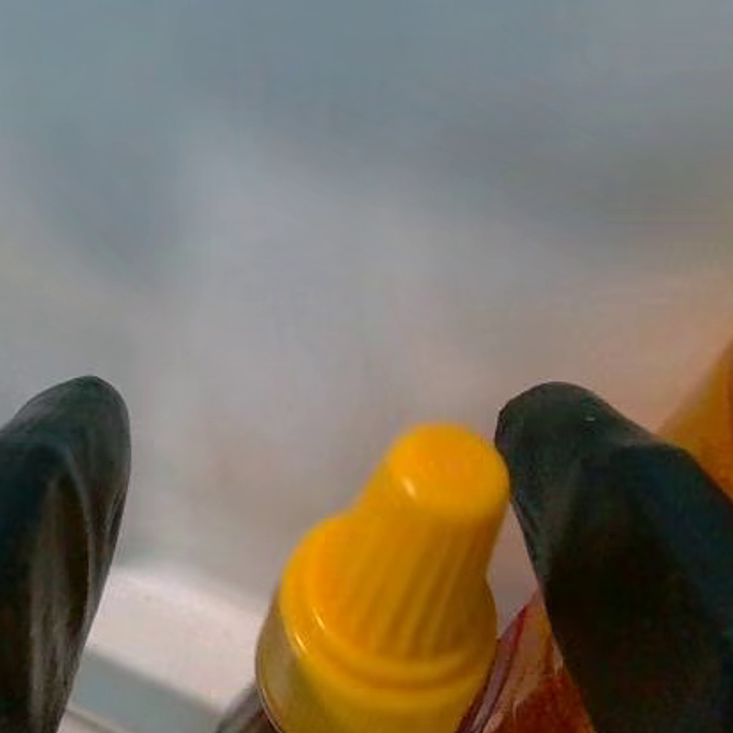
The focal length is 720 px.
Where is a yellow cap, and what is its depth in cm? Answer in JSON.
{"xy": [384, 591], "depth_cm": 7.6}
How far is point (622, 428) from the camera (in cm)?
7.8
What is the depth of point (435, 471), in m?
0.076
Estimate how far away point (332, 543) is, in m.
0.080
